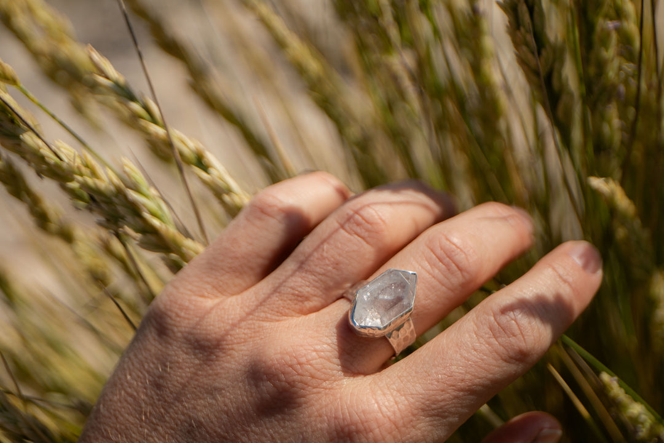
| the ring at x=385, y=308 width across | 0.9 inches |
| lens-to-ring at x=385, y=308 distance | 5.9 inches |
